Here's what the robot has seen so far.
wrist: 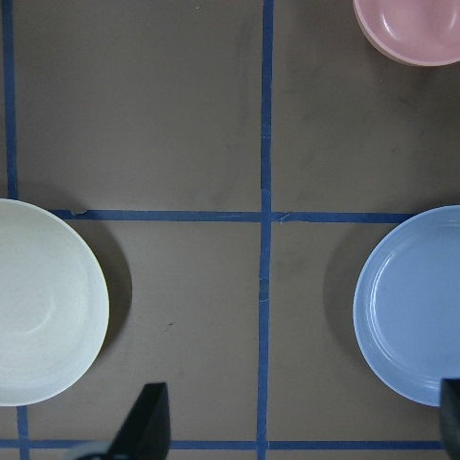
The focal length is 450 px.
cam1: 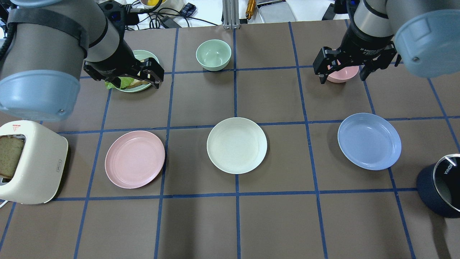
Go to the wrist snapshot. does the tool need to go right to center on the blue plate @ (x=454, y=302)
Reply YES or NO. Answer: YES
